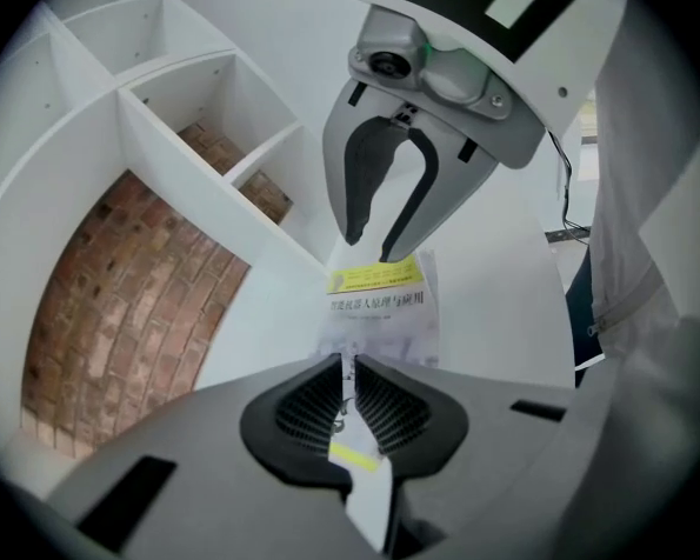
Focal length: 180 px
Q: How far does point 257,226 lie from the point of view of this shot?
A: 27.6cm or so.
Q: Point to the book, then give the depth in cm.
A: 384,307, 22.1cm
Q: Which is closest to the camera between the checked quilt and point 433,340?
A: This image doesn't seem to have a checked quilt in it.
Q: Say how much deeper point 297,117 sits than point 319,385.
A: That's about 21.1cm.
